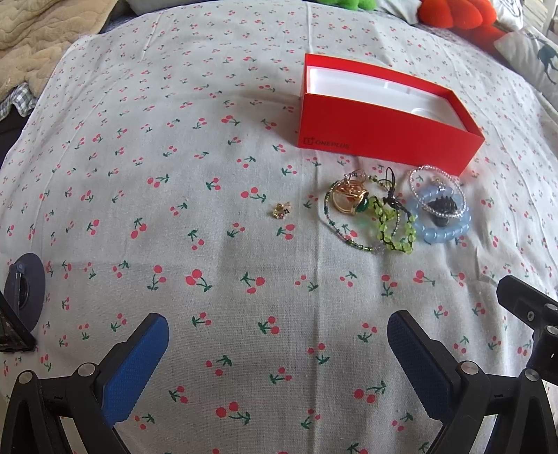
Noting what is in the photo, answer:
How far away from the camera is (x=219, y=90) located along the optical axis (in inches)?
9.98

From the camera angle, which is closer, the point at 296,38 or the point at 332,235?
the point at 332,235

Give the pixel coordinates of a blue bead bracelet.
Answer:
[443, 230]

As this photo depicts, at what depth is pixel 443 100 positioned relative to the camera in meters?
0.223

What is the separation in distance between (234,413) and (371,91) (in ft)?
0.954

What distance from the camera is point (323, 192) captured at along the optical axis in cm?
19.7

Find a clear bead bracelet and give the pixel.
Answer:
[418,174]

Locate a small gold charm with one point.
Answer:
(280, 210)

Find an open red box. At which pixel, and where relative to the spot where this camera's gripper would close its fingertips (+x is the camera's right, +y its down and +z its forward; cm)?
(379, 134), offset (8.6, -12.1, 6.7)

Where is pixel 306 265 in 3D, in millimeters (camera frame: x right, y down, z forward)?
(17, 20, 166)

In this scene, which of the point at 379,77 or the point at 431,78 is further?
the point at 431,78

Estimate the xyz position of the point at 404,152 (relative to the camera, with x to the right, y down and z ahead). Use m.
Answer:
(0.115, -0.076, 0.208)

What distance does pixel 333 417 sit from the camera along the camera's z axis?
11.5 cm

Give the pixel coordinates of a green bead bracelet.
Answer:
(397, 238)

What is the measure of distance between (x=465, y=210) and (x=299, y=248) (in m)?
0.169

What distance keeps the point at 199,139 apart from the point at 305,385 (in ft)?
0.691

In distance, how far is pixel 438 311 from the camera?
0.147 meters

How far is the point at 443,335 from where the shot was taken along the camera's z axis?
0.136m

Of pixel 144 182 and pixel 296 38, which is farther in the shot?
pixel 296 38

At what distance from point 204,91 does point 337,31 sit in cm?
28.5

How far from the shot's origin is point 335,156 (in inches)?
8.63

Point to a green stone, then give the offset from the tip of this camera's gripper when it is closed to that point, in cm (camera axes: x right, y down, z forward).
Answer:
(362, 203), offset (6.2, -5.8, 5.4)

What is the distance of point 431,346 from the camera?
7.2cm
